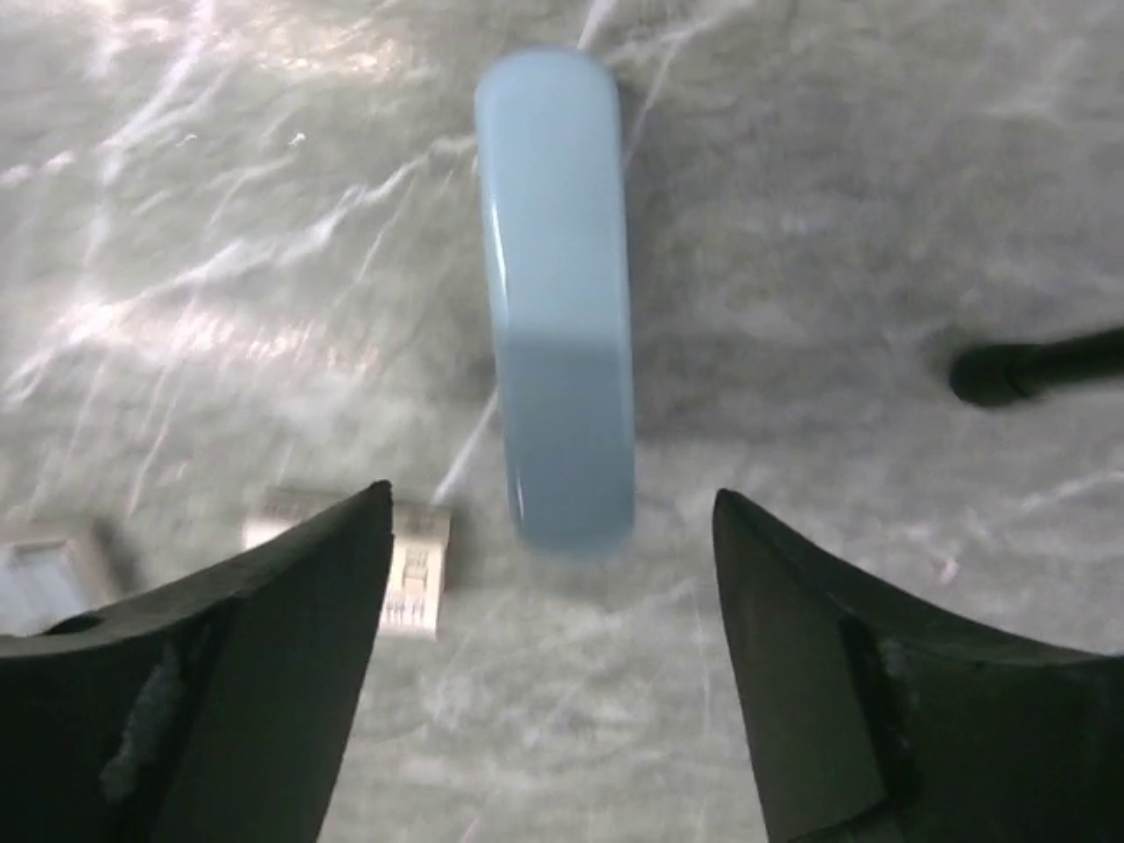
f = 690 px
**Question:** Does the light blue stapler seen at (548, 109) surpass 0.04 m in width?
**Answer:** No.

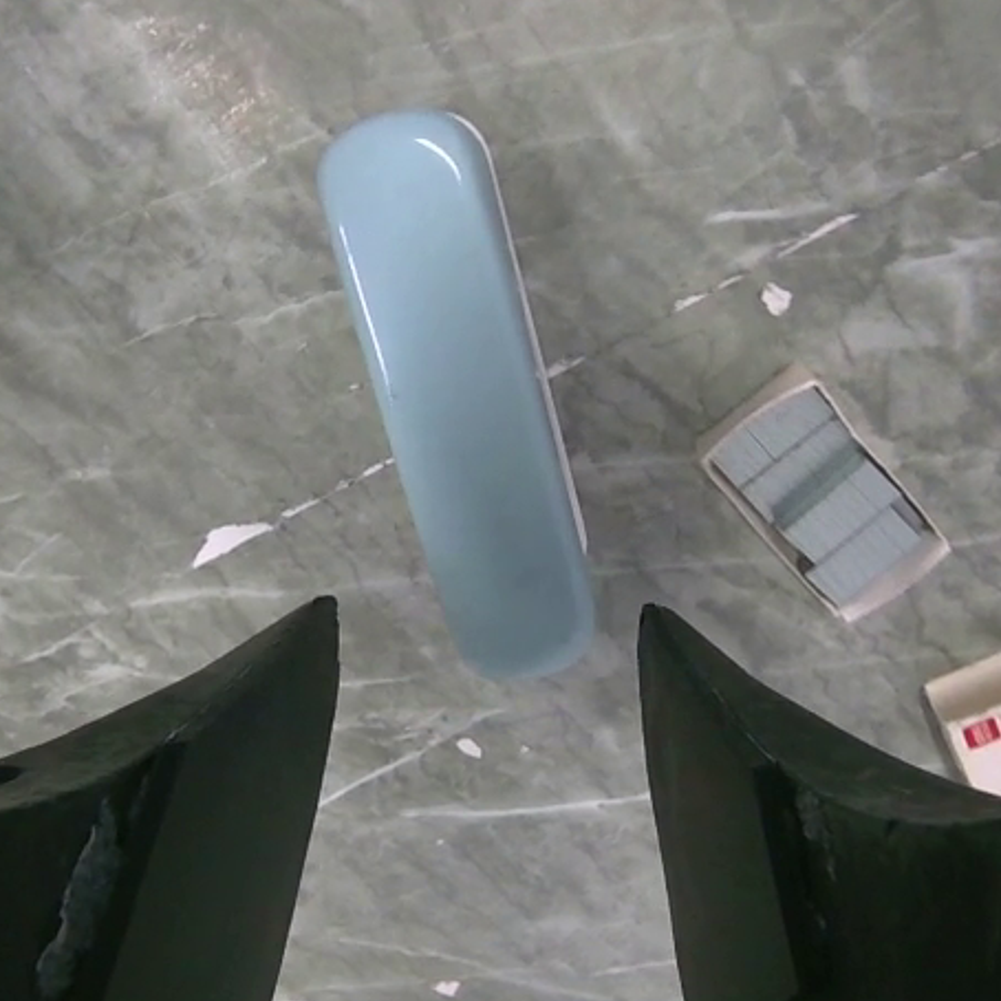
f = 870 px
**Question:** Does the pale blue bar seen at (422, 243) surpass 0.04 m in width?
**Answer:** No.

